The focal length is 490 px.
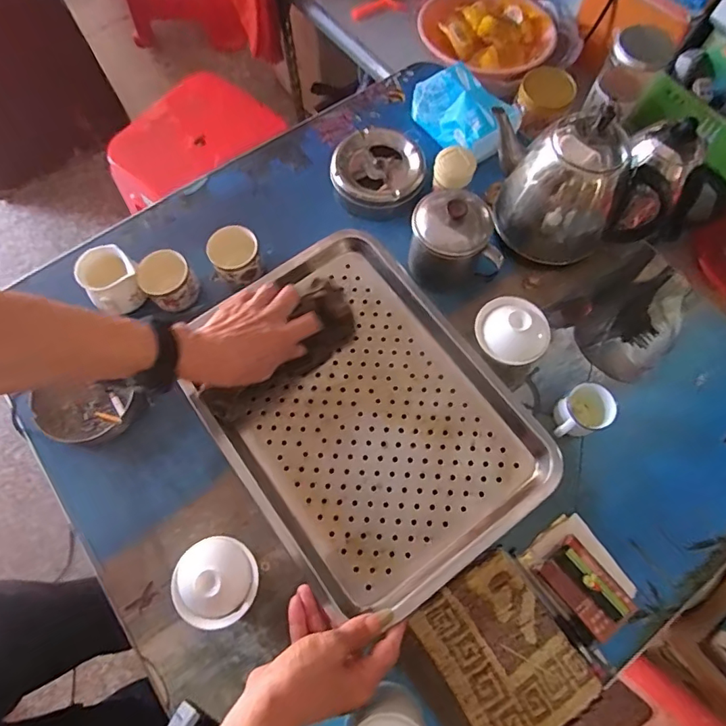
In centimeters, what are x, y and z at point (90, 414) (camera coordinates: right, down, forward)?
(-32.1, 6.0, 57.6)

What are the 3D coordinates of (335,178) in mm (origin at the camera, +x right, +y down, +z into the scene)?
(-36, -245, 648)

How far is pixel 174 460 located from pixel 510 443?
0.38 m

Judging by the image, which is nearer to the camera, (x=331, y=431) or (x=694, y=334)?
(x=331, y=431)

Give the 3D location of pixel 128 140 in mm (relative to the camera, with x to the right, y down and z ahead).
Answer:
(-495, -468, 1030)

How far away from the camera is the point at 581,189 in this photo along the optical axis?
553mm

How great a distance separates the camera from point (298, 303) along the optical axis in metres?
0.54

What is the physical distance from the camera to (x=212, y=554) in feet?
1.58

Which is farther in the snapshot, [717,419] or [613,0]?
[613,0]

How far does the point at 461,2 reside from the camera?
2.866 ft

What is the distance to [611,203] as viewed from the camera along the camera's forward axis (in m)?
0.57

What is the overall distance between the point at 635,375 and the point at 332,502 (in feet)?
1.27

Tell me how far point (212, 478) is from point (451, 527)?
0.880 ft

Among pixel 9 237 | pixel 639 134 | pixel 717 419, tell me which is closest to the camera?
pixel 717 419

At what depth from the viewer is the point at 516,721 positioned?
0.46 meters

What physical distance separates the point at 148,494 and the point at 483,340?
0.41 meters

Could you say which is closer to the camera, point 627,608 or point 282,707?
point 282,707

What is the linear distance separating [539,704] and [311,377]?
1.290ft

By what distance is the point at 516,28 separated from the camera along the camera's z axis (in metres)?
0.83

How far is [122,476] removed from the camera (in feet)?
1.80

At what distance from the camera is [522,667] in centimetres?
47.4

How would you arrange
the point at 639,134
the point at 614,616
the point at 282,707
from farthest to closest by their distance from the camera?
the point at 639,134
the point at 614,616
the point at 282,707

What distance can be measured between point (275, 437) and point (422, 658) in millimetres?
267
